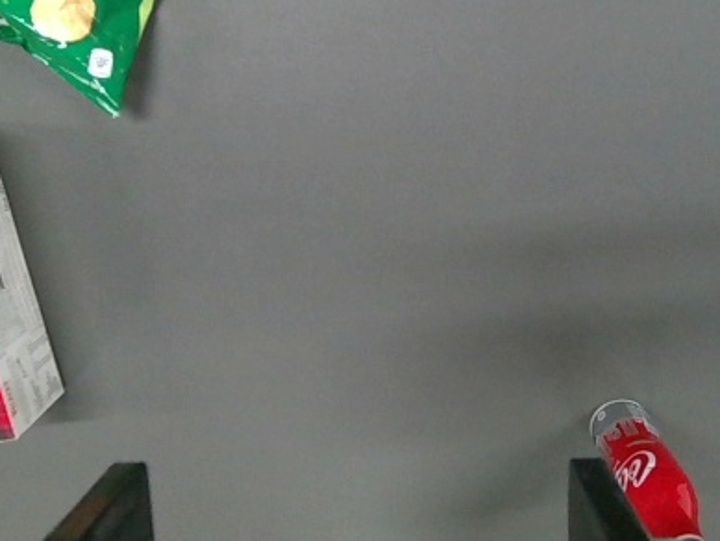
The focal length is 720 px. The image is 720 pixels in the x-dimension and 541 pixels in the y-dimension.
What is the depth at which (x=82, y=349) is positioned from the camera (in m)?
0.634

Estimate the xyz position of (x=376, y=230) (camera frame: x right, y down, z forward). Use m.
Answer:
(0.014, -0.033, 0.584)

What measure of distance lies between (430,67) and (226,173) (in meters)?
0.182

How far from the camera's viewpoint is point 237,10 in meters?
0.542

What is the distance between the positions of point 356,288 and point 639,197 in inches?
9.49

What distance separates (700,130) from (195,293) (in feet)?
1.408

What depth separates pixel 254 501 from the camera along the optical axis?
665mm

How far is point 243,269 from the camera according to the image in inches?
23.70

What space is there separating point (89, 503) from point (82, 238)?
1.665 feet

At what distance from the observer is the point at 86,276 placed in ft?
2.017

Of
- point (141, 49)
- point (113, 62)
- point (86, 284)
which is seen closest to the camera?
point (113, 62)

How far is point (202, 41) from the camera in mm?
550

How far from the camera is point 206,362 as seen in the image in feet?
2.063

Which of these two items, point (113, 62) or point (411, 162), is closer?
point (113, 62)

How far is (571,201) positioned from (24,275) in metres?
0.450

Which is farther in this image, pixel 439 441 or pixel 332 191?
pixel 439 441

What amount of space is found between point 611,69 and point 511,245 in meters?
0.158

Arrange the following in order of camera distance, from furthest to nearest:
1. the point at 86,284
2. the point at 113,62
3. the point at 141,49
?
the point at 86,284 → the point at 141,49 → the point at 113,62

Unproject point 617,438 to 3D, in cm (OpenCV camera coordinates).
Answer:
(20.2, 13.1, 55.6)

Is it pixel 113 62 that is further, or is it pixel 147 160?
pixel 147 160

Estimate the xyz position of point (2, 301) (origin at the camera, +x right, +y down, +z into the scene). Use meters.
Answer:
(-0.276, 0.023, 0.576)

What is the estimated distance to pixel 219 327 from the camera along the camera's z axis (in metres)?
0.619

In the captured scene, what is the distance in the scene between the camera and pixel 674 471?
50.1cm
